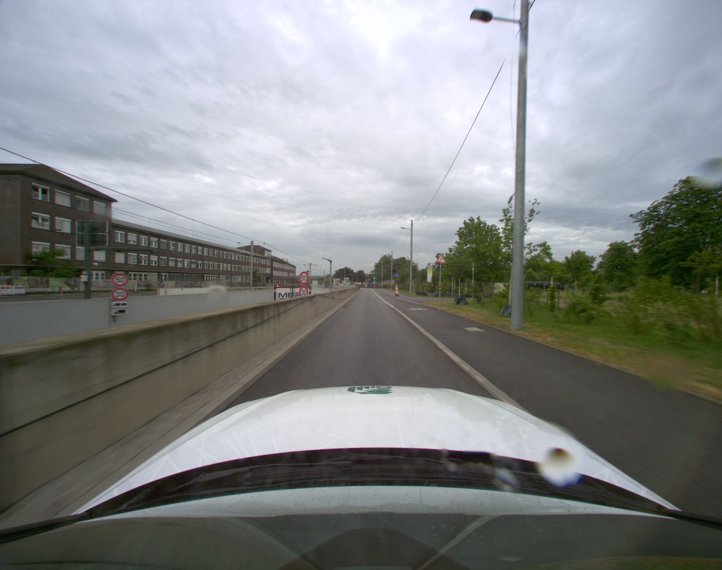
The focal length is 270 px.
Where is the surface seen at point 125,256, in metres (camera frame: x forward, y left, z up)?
(50.85, 45.22, 5.03)

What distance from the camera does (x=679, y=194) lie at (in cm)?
2951

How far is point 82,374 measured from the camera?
2161 mm

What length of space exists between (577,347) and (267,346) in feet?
23.1

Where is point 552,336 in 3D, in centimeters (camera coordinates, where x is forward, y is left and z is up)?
(726, -502, -141)

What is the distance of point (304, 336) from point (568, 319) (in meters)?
11.0

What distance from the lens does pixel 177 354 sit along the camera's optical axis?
321 cm

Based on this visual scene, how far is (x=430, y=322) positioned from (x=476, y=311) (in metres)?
5.27

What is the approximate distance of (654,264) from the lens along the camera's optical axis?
31521mm

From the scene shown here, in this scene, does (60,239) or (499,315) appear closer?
(499,315)

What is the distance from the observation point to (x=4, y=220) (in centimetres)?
3464

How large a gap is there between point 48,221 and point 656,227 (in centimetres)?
7903

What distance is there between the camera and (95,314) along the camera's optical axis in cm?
1154

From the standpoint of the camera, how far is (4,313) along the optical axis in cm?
866

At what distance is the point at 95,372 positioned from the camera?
2236mm

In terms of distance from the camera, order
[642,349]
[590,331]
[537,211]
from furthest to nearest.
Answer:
1. [537,211]
2. [590,331]
3. [642,349]

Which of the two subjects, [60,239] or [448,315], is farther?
[60,239]

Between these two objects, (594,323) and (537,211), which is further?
(537,211)

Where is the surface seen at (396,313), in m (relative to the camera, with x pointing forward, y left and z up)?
(14.19, -1.58, -1.57)

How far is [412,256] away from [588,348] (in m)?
34.8

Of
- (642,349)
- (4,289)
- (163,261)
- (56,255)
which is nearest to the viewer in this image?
(642,349)

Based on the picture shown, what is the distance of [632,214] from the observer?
108 ft

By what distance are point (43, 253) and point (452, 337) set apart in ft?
174
